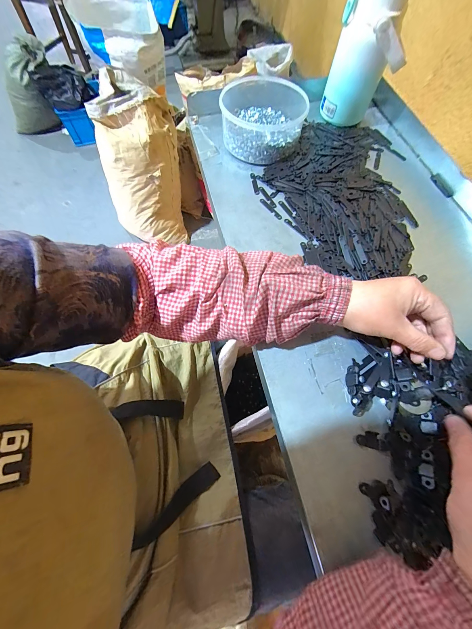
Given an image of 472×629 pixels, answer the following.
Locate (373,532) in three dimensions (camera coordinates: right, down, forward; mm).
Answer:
(131, 207, 241)

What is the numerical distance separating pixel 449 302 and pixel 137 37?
1.450 metres

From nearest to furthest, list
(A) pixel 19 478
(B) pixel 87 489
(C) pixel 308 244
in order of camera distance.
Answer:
(A) pixel 19 478, (B) pixel 87 489, (C) pixel 308 244

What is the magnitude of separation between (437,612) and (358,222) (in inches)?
15.88

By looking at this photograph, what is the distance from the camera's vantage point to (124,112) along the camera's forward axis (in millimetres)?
922

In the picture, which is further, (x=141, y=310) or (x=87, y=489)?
(x=141, y=310)

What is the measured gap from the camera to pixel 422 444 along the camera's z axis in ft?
0.885

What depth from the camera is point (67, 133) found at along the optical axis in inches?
67.99

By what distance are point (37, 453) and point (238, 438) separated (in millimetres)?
442

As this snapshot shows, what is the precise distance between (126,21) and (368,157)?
1.435 meters

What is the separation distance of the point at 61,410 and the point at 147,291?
132mm

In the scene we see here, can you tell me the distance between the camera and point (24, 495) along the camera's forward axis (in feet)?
0.552

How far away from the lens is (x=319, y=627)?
0.193m

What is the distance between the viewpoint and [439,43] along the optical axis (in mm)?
1071

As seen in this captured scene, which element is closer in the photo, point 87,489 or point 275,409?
point 87,489

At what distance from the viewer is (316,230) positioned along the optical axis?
390 millimetres

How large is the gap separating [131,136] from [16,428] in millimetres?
1112

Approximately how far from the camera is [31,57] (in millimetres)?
1414

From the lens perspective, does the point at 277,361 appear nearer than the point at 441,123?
Yes

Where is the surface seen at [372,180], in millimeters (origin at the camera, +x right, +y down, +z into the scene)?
(235, -231, 439)

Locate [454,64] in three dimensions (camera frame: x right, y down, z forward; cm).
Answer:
(88.7, -101.7, 103.4)

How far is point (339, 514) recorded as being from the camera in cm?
24.8

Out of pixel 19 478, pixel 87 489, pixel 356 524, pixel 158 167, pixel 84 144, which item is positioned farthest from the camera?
pixel 84 144
